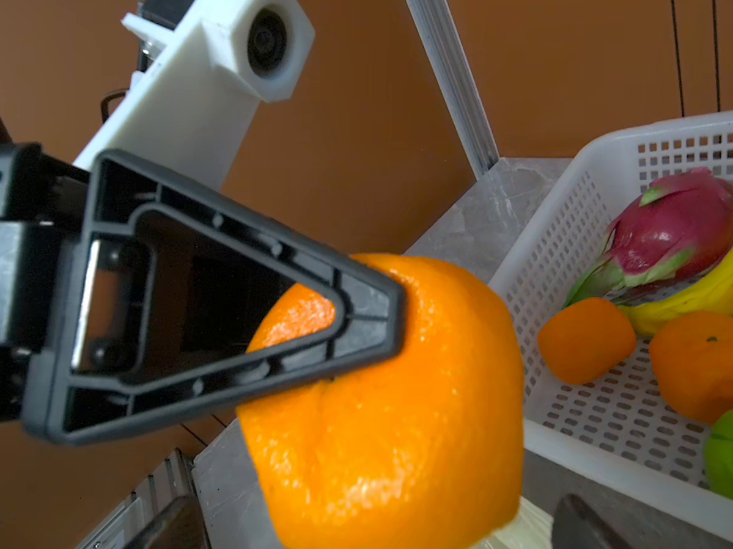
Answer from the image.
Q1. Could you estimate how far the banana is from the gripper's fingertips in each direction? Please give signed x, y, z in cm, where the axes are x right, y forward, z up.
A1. (27.5, 24.1, 4.5)

